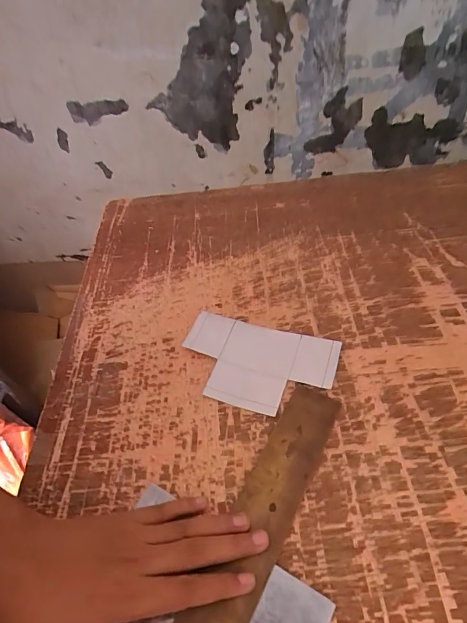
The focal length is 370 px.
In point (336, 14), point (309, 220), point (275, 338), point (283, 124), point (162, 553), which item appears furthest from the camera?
point (283, 124)

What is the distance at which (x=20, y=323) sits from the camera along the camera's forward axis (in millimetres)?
1338

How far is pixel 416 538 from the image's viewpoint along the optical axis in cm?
29.4

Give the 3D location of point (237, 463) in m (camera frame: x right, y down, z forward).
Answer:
(0.003, 0.139, 0.342)

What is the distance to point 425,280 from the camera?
18.79 inches

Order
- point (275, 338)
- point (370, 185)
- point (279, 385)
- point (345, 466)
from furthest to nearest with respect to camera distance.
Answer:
point (370, 185), point (275, 338), point (279, 385), point (345, 466)

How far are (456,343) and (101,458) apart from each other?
1.278 ft

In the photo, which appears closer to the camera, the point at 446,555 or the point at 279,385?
the point at 446,555

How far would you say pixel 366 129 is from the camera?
3.224 ft

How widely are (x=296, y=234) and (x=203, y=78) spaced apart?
24.23 inches

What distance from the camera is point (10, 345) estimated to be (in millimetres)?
1333

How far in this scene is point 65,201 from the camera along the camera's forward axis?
3.591 feet

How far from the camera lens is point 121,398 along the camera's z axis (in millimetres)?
400

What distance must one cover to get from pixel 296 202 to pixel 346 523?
475 millimetres

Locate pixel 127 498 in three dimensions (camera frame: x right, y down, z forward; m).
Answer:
(-0.094, 0.166, 0.331)

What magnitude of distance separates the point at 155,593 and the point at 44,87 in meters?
1.032

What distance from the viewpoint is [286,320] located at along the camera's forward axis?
451mm

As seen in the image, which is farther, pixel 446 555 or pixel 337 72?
pixel 337 72

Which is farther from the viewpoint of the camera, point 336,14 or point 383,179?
point 336,14

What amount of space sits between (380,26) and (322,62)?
5.58 inches

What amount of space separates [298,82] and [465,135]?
485 millimetres

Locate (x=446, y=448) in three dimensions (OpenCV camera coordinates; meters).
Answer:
(0.192, 0.123, 0.337)

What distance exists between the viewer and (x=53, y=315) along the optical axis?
4.437 ft
